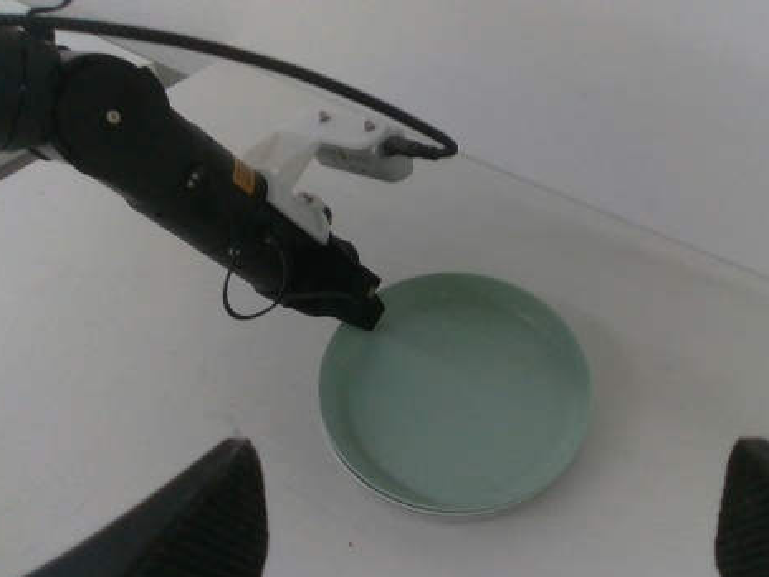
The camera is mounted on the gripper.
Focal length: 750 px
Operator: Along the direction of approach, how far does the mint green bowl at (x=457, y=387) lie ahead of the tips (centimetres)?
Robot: 39.2 centimetres forward.
